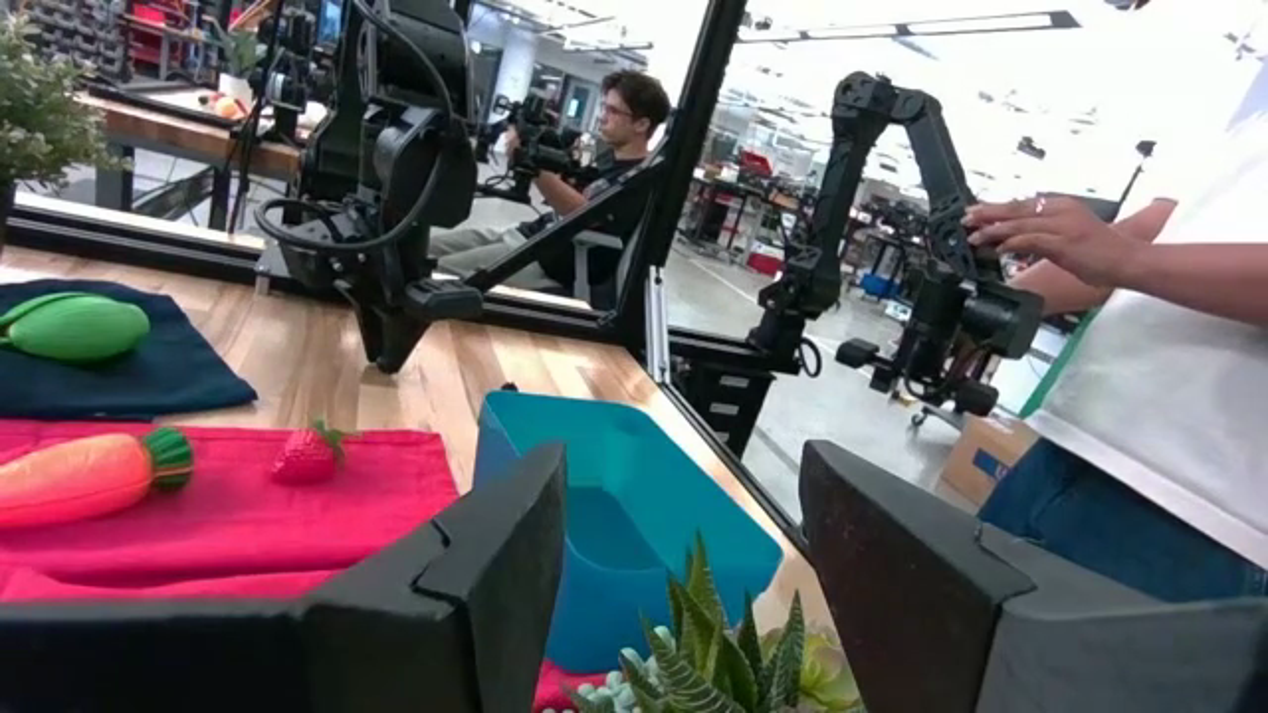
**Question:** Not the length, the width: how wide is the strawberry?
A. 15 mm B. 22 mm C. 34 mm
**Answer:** C

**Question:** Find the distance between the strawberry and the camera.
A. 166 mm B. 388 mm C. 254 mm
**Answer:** B

